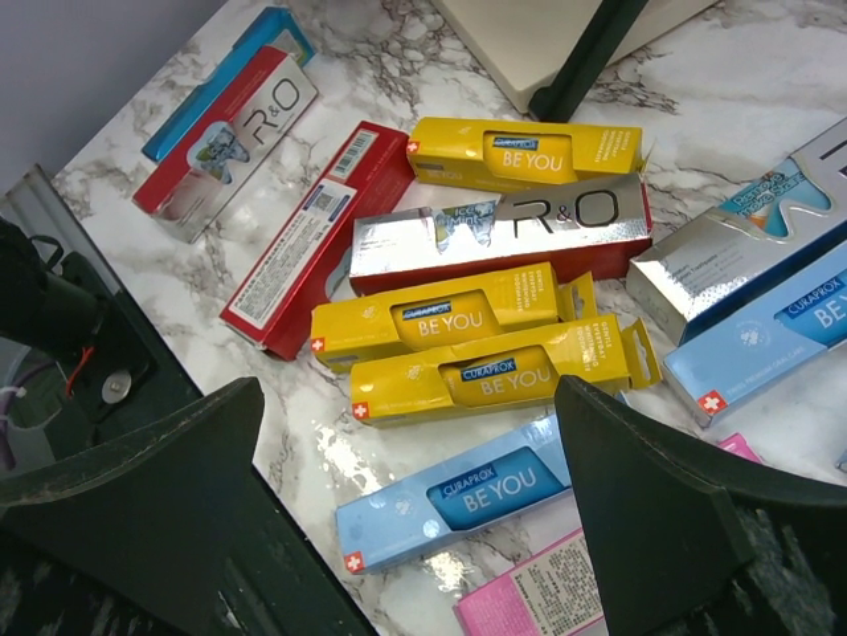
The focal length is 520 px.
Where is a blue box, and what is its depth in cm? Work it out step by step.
Position in the image: (512, 473)
Edge pixels: (438, 464), (469, 535)
Apparent size = sqrt((469 - 438)^2 + (535 - 464)^2) = 77 px
Real size: about 4.1 cm
Distance from the camera = focal length * real size / apparent size = 520 * 4.1 / 77 = 27.7 cm
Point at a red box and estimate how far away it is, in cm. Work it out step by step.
Position in the image: (301, 268)
Edge pixels: (254, 341), (393, 130)
Apparent size = sqrt((393 - 254)^2 + (341 - 130)^2) = 253 px
Real size: about 18.3 cm
Distance from the camera = focal length * real size / apparent size = 520 * 18.3 / 253 = 37.6 cm
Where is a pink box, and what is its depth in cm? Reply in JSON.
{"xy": [548, 595], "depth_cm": 24.2}
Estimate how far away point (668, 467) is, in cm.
8.2
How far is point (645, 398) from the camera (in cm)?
29.2
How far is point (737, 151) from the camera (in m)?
0.330
